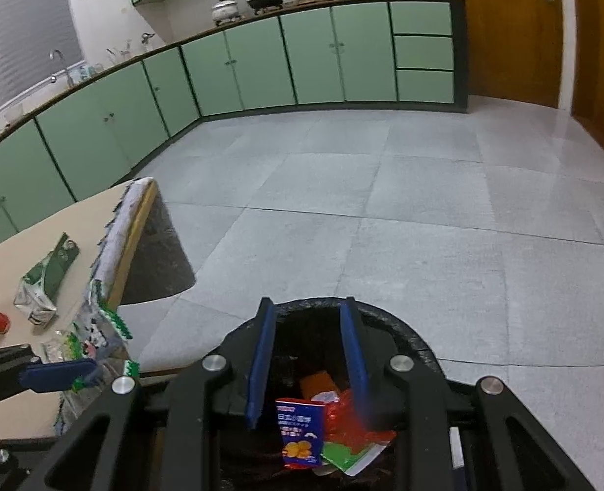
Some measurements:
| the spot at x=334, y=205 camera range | 1.10 meters |
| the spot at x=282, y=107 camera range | 2.01 meters |
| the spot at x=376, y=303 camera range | 0.76 meters |
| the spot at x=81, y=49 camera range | 1.47 meters |
